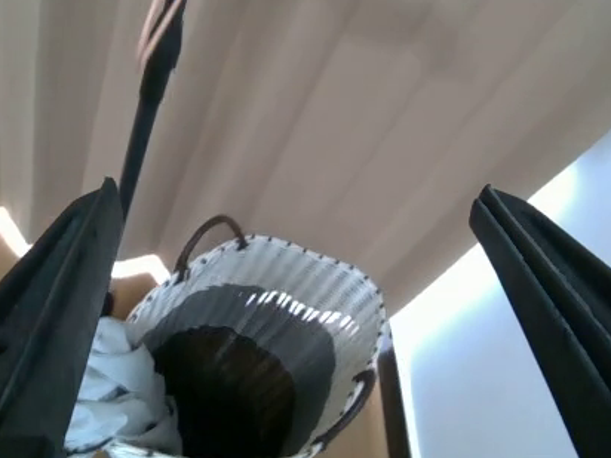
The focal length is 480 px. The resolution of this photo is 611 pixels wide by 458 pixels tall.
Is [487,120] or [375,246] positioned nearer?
[487,120]

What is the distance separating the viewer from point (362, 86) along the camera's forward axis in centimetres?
88.3

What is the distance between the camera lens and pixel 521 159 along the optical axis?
0.919 metres

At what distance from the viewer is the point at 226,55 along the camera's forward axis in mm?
829

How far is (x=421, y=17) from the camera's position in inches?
30.81

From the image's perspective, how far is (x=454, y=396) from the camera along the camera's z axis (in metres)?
1.052

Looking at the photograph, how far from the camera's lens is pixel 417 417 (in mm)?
1124

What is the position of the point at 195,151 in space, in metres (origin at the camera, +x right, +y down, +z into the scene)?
(-0.234, -0.164, 1.003)

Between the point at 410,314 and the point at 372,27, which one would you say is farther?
the point at 410,314

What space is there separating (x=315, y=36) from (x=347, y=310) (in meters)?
0.489

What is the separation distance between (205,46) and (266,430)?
75.4 cm

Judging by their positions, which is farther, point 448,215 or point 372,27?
point 448,215

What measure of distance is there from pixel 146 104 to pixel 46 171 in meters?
0.636

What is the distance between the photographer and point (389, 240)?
114.6 cm

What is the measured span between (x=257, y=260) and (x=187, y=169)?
32.0cm

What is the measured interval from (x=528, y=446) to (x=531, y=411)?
61 millimetres

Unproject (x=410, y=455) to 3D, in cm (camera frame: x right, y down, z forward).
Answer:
(23.3, 50.9, 110.1)

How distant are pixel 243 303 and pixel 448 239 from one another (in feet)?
1.562

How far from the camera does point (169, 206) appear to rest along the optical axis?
110.9 cm

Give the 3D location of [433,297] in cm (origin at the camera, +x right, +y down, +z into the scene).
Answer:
(30.8, 16.4, 119.1)

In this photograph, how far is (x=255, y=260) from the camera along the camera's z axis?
84.5cm
